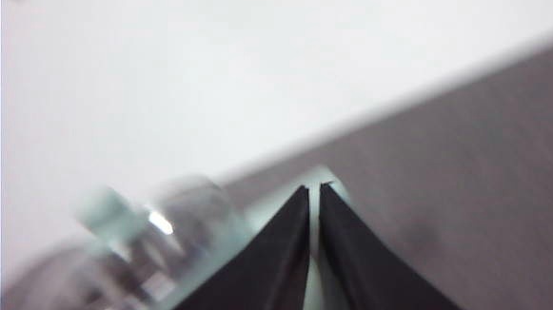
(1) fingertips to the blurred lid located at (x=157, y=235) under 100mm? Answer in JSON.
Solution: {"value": false}
